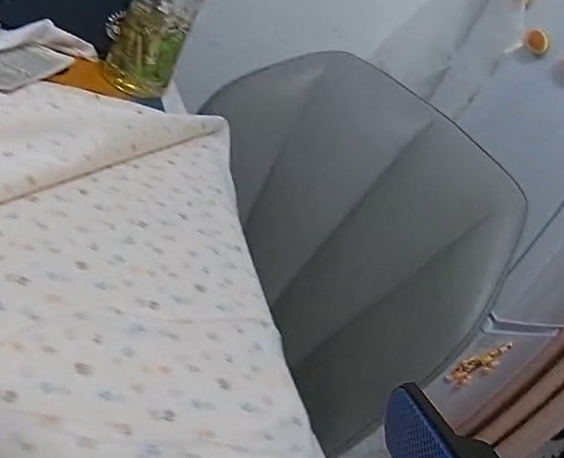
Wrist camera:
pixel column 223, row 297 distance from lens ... 14.7 inches
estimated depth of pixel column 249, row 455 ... 10.6 inches
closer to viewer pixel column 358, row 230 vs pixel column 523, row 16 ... pixel column 358, row 230
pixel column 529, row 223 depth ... 38.6 inches
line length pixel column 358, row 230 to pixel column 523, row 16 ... 30.2 inches
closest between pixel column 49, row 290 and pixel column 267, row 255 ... pixel column 49, row 290
